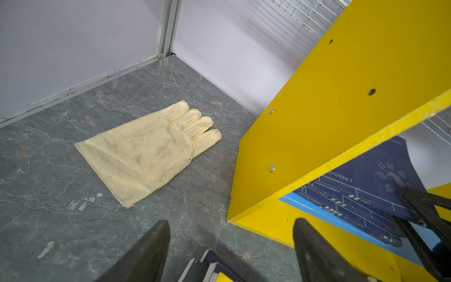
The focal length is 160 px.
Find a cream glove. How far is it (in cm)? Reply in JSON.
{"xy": [137, 155], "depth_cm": 28.2}
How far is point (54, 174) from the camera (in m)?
0.224
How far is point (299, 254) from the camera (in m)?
0.086
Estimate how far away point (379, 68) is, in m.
0.136
